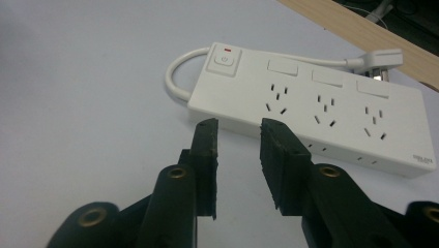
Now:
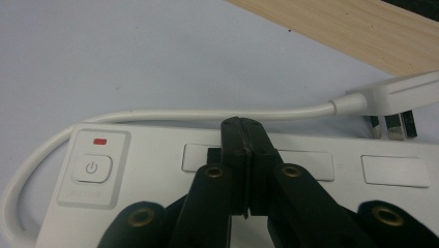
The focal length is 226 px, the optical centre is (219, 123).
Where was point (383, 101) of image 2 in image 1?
[372, 59]
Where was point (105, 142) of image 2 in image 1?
[230, 50]
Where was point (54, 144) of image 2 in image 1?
[191, 54]
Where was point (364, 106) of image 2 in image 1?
[362, 64]
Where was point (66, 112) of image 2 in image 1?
[194, 43]
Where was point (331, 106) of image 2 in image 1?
[345, 62]
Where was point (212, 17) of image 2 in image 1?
[280, 14]
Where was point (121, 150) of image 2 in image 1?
[238, 55]
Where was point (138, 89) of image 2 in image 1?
[235, 40]
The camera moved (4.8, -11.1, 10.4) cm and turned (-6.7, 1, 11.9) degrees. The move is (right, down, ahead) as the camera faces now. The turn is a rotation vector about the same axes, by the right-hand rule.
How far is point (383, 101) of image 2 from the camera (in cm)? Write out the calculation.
In image 1: (372, 59)
Lens distortion: small
Without the rotation = (372, 59) rotated by (6.7, -1, -11.9) degrees = (354, -1)
Parallax in y = -1 - 101 = -102 px
Pixels from centre = -1 - 123 = -124 px
Depth = (focal length * move down - pixels from centre * move ahead) / parallax = (226 * (-11.1) - (-124) * 10.4) / (-102) = (-2508.6 - (-1289.6)) / (-102) = -1219 / (-102) = 12.0 cm
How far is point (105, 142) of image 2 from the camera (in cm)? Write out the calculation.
In image 1: (230, 50)
Lens distortion: small
Without the rotation = (230, 50) rotated by (6.7, -1, -11.9) degrees = (208, 19)
Parallax in y = 19 - 142 = -123 px
Pixels from centre = 19 - 123 = -104 px
Depth = (focal length * move down - pixels from centre * move ahead) / parallax = (226 * (-11.1) - (-104) * 10.4) / (-123) = (-2508.6 - (-1081.6)) / (-123) = -1427 / (-123) = 11.6 cm
